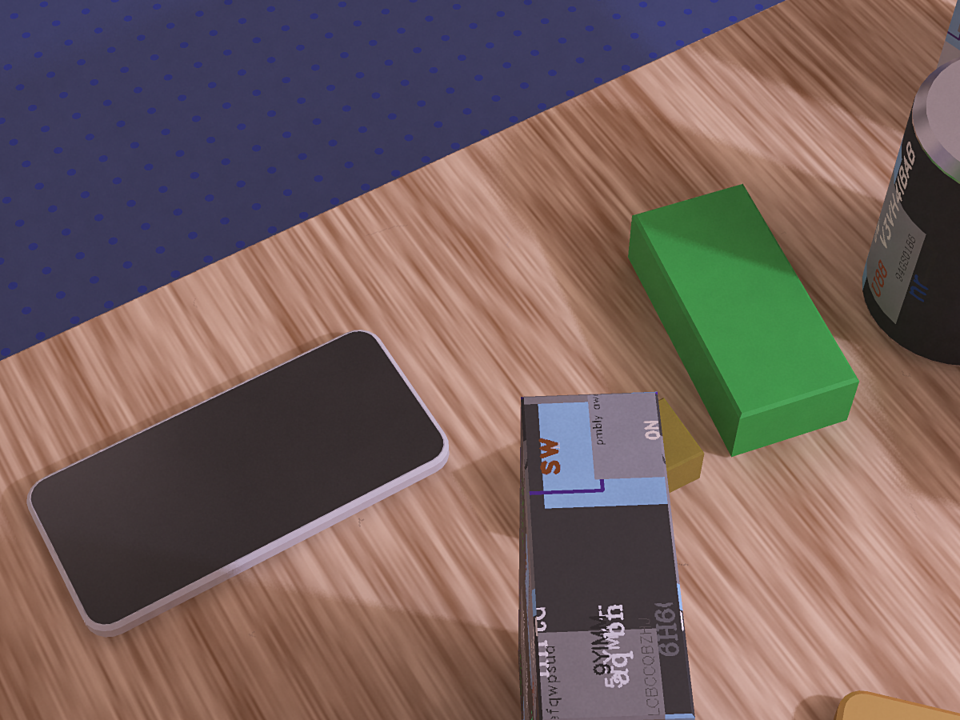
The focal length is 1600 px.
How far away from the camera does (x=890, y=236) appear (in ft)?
2.037

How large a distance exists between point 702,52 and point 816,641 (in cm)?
29.9

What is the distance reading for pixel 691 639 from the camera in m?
0.582

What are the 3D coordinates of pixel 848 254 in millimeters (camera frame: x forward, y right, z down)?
(681, 156, -45)

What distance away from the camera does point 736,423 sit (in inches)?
23.88

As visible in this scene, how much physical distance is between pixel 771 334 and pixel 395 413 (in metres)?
0.150

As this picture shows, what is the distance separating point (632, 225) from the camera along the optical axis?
0.661 m

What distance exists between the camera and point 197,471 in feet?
2.021

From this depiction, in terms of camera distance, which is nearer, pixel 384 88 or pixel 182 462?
pixel 182 462

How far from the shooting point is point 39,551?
0.607 m

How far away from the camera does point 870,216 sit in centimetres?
69.3

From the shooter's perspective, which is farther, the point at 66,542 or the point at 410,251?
the point at 410,251

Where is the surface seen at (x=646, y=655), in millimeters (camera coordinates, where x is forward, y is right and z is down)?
(394, 41, 73)

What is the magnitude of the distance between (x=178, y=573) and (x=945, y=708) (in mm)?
280

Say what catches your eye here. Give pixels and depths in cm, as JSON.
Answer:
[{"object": "block", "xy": [741, 320], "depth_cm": 62.5}]

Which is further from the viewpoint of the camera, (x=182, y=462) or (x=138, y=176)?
(x=138, y=176)

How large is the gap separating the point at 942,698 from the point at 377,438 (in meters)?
0.229

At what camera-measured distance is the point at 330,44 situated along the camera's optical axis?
5.281 feet
